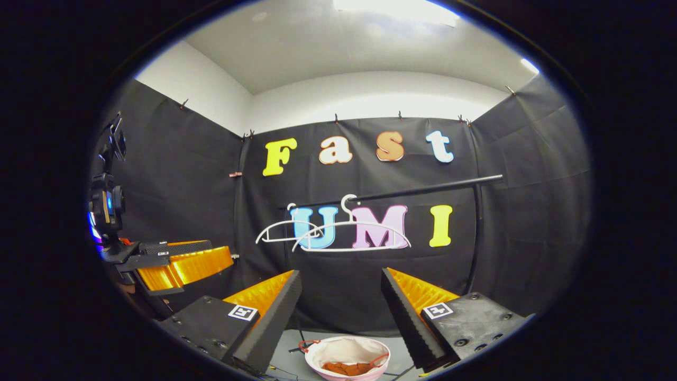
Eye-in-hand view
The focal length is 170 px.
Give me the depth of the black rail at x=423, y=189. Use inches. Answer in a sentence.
From the viewpoint of this photo, the black rail at x=423, y=189 is 14.3 inches away.
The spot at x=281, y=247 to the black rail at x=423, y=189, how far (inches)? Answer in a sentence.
In the real scene, the spot at x=281, y=247 and the black rail at x=423, y=189 are separated by 42.0 inches, point to point.
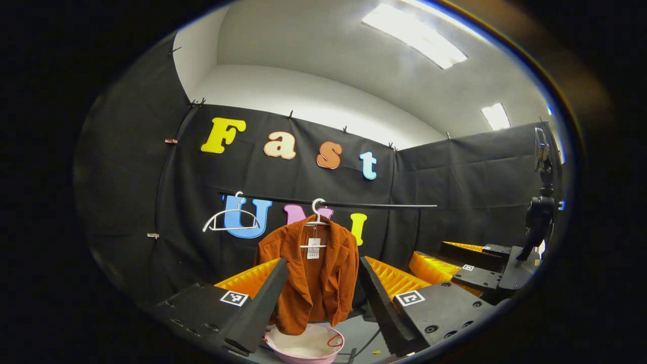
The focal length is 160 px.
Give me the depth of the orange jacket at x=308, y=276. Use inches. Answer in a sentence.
From the viewpoint of this photo, the orange jacket at x=308, y=276 is 20.1 inches away.
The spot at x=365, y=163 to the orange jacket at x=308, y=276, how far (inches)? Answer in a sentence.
In the real scene, the spot at x=365, y=163 and the orange jacket at x=308, y=276 are separated by 43.0 inches, point to point.
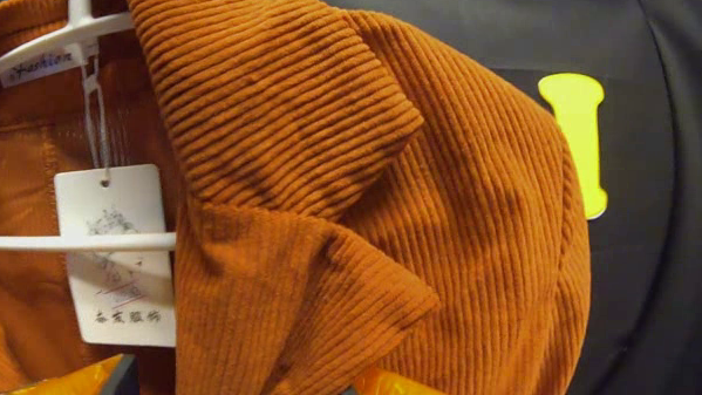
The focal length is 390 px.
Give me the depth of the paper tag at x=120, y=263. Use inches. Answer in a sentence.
From the viewpoint of this photo, the paper tag at x=120, y=263 is 5.2 inches away.
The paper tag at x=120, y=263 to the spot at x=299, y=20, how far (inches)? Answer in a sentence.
In the real scene, the paper tag at x=120, y=263 and the spot at x=299, y=20 are separated by 5.1 inches, point to point.
